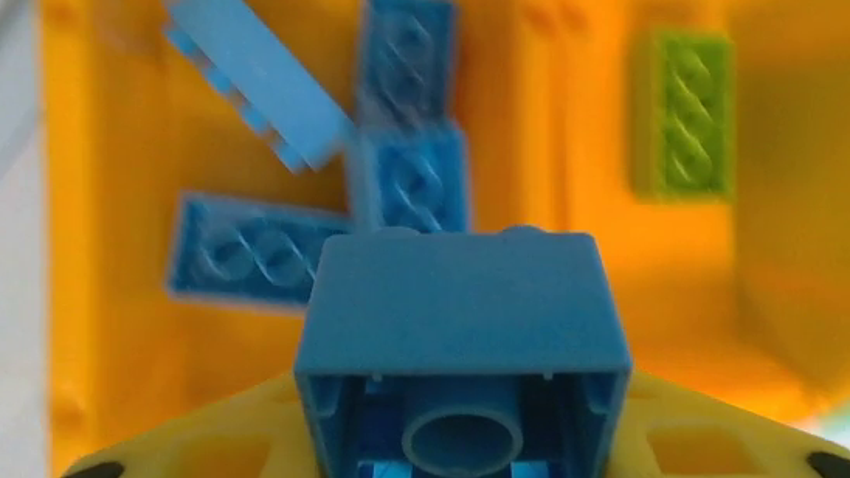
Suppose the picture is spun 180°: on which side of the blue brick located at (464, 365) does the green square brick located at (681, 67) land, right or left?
left
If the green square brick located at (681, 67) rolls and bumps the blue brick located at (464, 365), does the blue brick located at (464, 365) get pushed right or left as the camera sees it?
left
